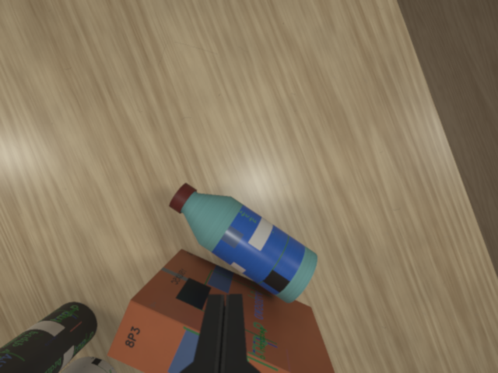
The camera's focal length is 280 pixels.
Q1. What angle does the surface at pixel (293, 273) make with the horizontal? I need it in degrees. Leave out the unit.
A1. 12

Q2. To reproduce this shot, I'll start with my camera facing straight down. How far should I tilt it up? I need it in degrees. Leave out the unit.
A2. 4

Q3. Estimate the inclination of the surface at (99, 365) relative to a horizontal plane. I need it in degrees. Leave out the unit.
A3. 90

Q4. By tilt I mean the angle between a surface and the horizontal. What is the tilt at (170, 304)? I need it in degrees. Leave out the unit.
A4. 90

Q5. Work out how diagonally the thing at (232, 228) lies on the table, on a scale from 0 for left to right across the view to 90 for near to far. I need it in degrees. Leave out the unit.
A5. 34

